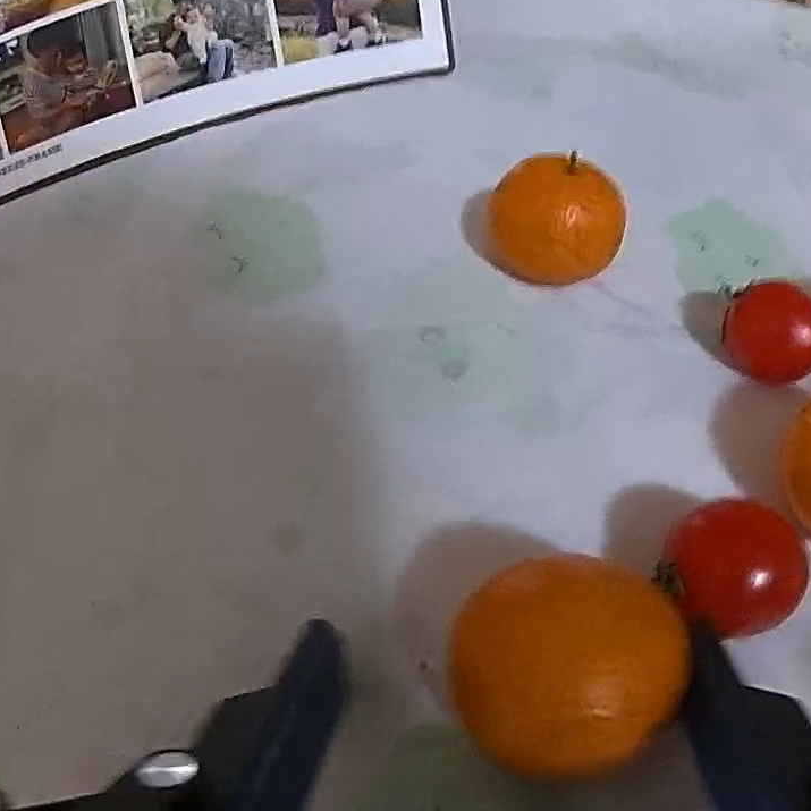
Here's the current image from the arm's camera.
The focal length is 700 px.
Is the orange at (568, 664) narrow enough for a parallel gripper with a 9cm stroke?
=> yes
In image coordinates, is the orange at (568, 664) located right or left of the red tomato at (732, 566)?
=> left
